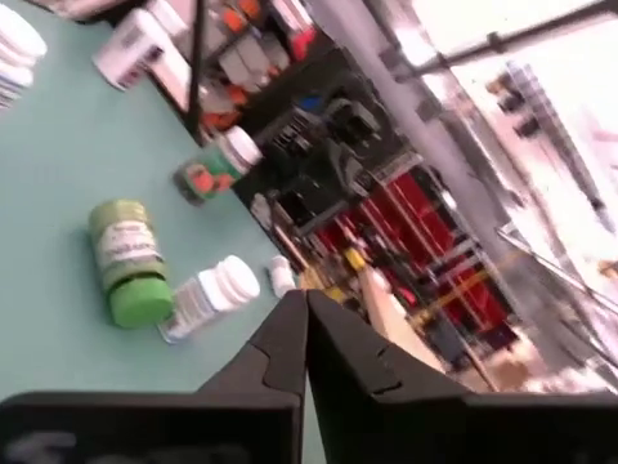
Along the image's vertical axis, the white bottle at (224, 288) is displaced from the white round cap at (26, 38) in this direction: down.
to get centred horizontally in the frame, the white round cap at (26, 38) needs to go right.
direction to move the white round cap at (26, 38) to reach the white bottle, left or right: right
